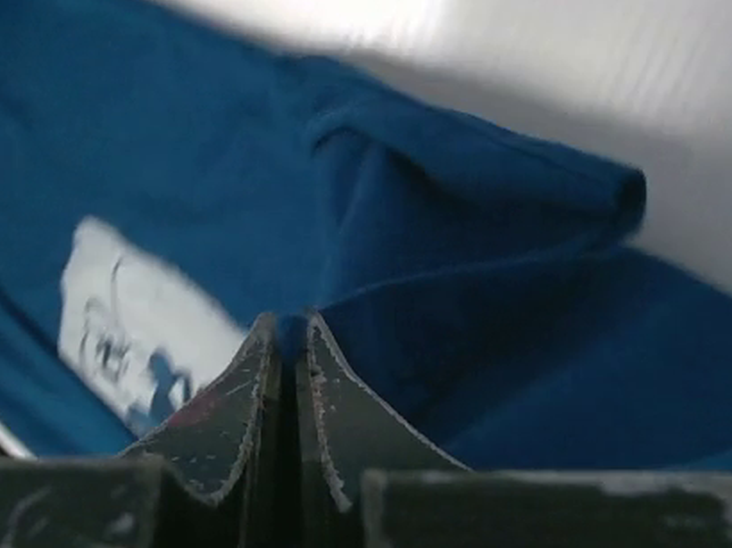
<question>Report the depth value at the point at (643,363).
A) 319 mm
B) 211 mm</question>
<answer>B</answer>
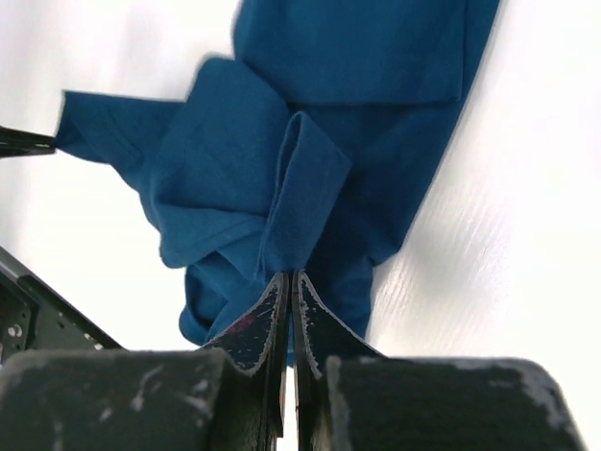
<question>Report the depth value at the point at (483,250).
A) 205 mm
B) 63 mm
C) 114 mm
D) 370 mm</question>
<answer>A</answer>
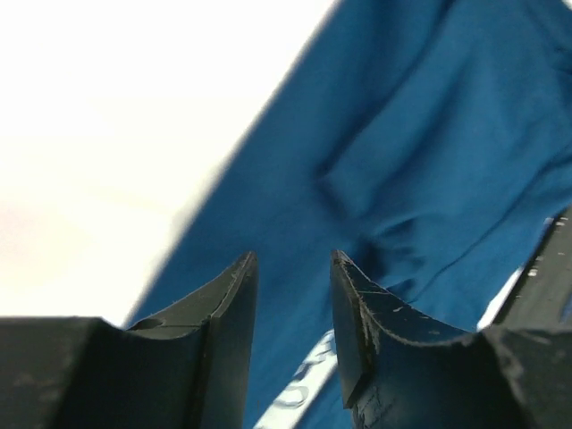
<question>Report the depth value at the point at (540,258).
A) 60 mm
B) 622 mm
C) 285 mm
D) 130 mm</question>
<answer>C</answer>
